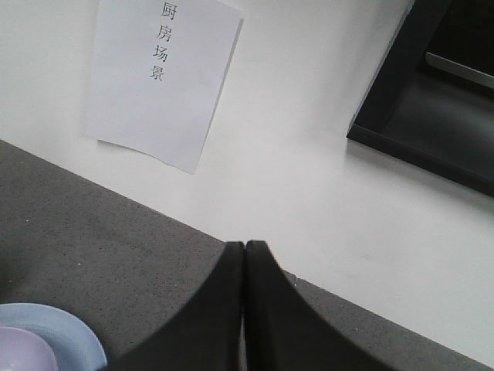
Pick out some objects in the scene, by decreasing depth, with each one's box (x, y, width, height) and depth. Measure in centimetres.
1. white paper sheet: [86, 0, 156, 173], 61.2 cm
2. black shelf: [347, 0, 147, 196], 49.5 cm
3. light blue plate: [0, 303, 107, 68], 46.9 cm
4. light purple bowl: [0, 327, 58, 44], 45.2 cm

